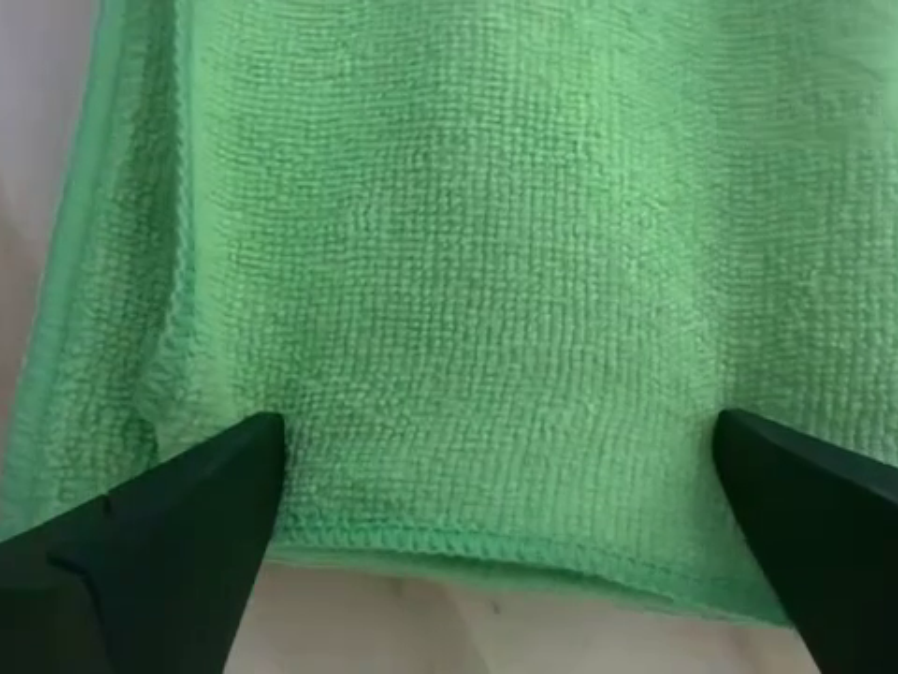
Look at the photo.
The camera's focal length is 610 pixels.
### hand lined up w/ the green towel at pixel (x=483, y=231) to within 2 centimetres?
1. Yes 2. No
2

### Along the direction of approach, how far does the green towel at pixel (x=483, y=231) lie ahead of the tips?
8 millimetres

